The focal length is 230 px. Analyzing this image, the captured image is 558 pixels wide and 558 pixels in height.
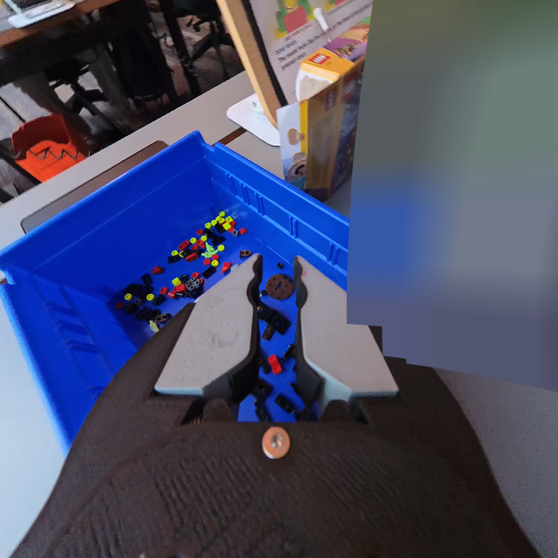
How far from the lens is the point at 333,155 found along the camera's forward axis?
259mm

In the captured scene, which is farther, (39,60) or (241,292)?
(39,60)

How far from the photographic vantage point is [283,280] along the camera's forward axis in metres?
0.260

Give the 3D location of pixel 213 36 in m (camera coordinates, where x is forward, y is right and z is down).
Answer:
(1.895, -0.528, -1.964)

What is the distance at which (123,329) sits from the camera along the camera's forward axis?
0.256 m

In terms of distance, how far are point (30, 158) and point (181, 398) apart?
1849 millimetres

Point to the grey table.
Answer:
(27, 377)

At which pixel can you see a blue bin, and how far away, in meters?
[105, 241], 0.239 meters

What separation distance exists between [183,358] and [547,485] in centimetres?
27.3

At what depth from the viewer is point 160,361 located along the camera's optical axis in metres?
0.071

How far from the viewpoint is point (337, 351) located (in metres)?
0.075

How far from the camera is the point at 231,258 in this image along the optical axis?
28.6cm

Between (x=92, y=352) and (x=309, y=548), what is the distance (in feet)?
0.714

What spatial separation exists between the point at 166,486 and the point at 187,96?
97.45 inches

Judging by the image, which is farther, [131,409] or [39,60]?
[39,60]

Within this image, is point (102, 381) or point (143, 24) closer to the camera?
point (102, 381)

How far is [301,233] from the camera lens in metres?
0.216

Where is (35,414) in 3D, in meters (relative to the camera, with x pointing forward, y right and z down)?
(0.228, -0.238, 0.132)

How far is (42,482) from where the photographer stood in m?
0.202
